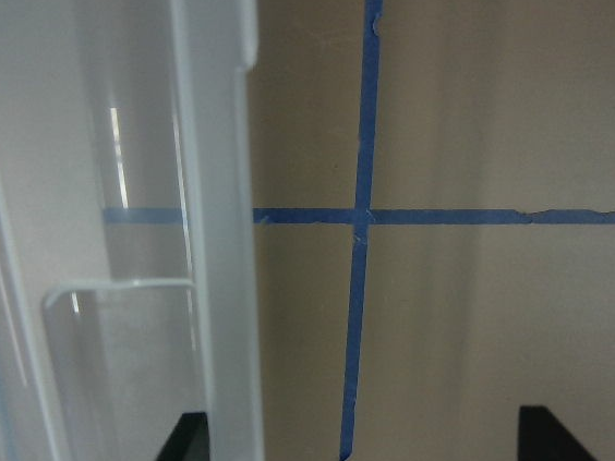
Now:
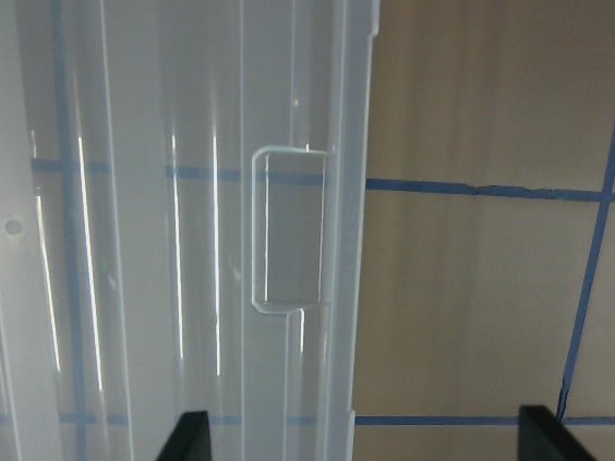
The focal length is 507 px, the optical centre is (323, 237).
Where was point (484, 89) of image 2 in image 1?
[544, 82]
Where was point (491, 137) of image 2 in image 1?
[551, 147]
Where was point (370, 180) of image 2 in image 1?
[386, 211]
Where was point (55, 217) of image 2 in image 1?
out of view
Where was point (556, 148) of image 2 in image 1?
out of view
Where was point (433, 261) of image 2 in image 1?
[471, 309]
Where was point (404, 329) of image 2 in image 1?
[433, 393]
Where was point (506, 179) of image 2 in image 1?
[570, 201]
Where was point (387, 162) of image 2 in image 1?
[409, 187]
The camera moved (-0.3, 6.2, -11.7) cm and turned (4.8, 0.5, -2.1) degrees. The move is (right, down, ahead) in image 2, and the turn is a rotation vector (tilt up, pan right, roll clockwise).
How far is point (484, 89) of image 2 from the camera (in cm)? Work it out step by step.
In image 1: (544, 82)
Lens distortion: small
Without the rotation = (544, 82) rotated by (-4.8, -0.5, 2.1) degrees = (539, 136)
Shift in x = 539 - 484 = 55 px
Pixels from centre = 539 - 323 = 216 px
Depth = (focal length * move right - pixels from centre * move ahead) / shift = (507 * (-0.3) - 216 * (-11.7)) / 55 = (-152.1 - (-2527.2)) / 55 = 2375.1 / 55 = 43.2 cm
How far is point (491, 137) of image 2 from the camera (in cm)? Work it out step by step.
In image 1: (551, 147)
Lens distortion: small
Without the rotation = (551, 147) rotated by (-4.8, -0.5, 2.1) degrees = (546, 199)
Shift in y = 199 - 137 = 62 px
Pixels from centre = 199 - 237 = -38 px
Depth = (focal length * move down - pixels from centre * move ahead) / shift = (507 * 6.2 - (-38) * (-11.7)) / 62 = (3143.4 - 444.6) / 62 = 2698.8 / 62 = 43.5 cm
